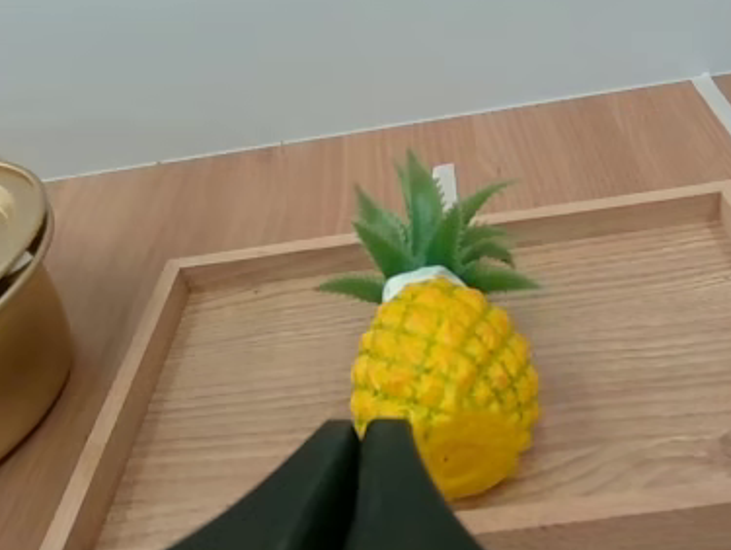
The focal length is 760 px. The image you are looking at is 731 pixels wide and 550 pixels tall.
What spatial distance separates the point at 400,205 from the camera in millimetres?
403

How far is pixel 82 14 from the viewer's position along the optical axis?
1.454 feet

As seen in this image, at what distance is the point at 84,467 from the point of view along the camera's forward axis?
27.2 centimetres

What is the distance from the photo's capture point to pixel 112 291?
399 mm

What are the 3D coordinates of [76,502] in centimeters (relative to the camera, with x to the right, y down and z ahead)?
(-9.3, 7.4, 26.0)

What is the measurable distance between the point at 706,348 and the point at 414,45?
26.1cm

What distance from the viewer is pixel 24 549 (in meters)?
0.281

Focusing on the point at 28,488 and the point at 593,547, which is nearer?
the point at 593,547

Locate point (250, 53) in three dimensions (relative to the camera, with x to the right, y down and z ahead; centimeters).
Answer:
(-6.7, -13.2, 45.4)

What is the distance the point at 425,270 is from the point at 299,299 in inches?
3.84

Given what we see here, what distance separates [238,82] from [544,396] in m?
0.292

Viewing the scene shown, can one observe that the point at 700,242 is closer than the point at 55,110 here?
Yes

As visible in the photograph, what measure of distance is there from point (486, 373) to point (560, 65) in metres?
0.295

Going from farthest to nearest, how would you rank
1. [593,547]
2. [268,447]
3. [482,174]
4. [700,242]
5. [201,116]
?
[201,116]
[482,174]
[700,242]
[268,447]
[593,547]

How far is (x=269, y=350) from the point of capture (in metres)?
0.322

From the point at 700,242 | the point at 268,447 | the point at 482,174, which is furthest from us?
the point at 482,174

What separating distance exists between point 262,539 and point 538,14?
41.0 centimetres

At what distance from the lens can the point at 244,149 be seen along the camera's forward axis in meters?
0.497

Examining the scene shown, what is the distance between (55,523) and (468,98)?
32.7 cm

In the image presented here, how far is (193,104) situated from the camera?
18.83 inches

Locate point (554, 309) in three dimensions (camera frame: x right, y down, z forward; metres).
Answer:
(0.077, 0.014, 0.302)

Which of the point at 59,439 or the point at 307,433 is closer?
the point at 307,433

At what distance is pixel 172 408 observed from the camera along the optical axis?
0.307 meters
